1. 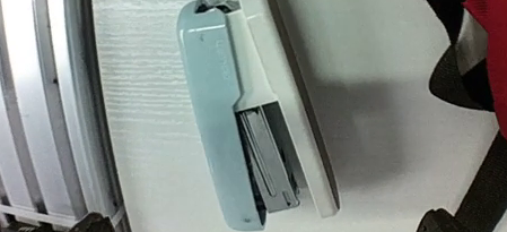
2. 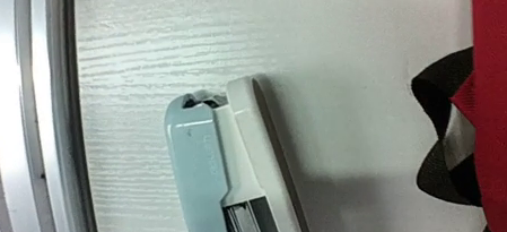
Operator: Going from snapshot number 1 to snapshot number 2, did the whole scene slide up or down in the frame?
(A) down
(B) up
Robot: A
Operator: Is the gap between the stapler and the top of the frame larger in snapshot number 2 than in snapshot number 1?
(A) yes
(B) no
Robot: A
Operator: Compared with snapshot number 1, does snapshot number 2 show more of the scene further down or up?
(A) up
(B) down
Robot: A
